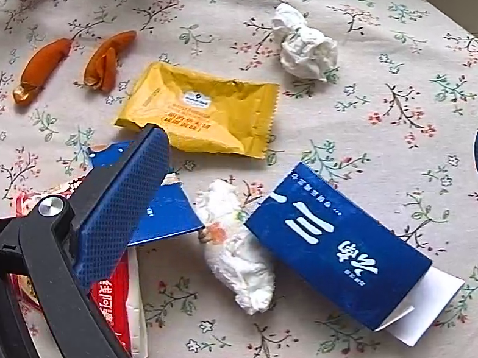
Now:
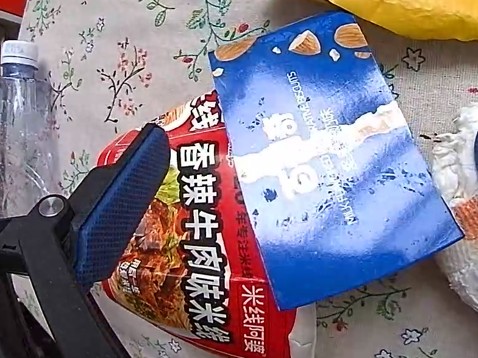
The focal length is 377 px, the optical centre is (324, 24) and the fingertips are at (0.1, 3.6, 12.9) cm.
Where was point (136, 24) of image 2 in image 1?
[30, 138]
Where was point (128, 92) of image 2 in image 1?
[22, 180]
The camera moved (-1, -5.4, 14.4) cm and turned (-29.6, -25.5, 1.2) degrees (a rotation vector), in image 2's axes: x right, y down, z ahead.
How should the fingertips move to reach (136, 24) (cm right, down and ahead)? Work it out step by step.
In image 1: (30, 138)
Lens distortion: too large to triangulate
Depth ≈ 20.7 cm
Right of the camera ≈ -11.4 cm
Down from the camera ≈ 0.0 cm
From the fingertips = (right, down, depth) - fingertips = (-11.4, 0.0, 20.7) - (0.1, 3.6, 12.9) = (-11.5, -3.6, 7.8) cm
Between the fingers? no
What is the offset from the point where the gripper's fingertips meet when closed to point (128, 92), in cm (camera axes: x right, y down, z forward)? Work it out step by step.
In image 1: (22, 180)
Lens distortion: too large to triangulate
Depth ≈ 19.9 cm
Right of the camera ≈ -11.6 cm
Down from the camera ≈ 4.0 cm
From the fingertips = (right, down, depth) - fingertips = (-11.6, 4.0, 19.9) - (0.1, 3.6, 12.9) = (-11.7, 0.4, 7.0) cm
Between the fingers? no
